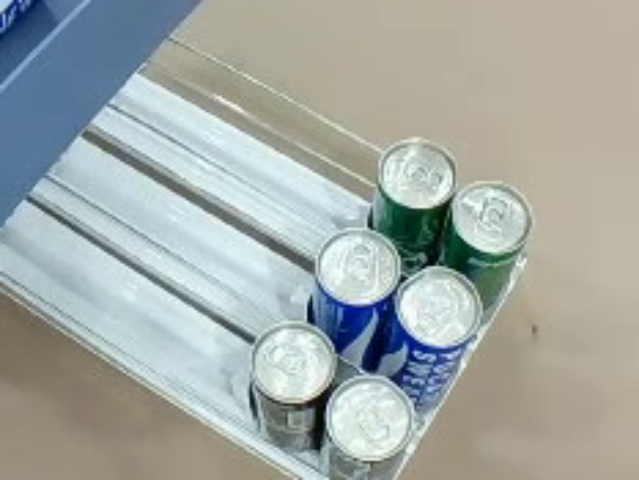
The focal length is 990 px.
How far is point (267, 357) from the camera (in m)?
0.587
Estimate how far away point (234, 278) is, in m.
0.737
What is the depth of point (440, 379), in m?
0.626
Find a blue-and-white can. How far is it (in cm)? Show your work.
Position in the image: (434, 330)
Opposite edges: (393, 319), (464, 354)
Size in pixels = sqrt((464 - 393)^2 + (354 - 319)^2) = 79 px
Real size ≈ 4.7 cm
Distance from the camera = focal length * real size / size in pixels = 990 * 4.7 / 79 = 58.9 cm
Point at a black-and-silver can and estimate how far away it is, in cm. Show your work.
Position in the image: (294, 368)
Opposite edges: (251, 379), (327, 392)
Size in pixels = sqrt((327 - 251)^2 + (392 - 379)^2) = 77 px
Real size ≈ 4.5 cm
Distance from the camera = focal length * real size / size in pixels = 990 * 4.5 / 77 = 57.9 cm
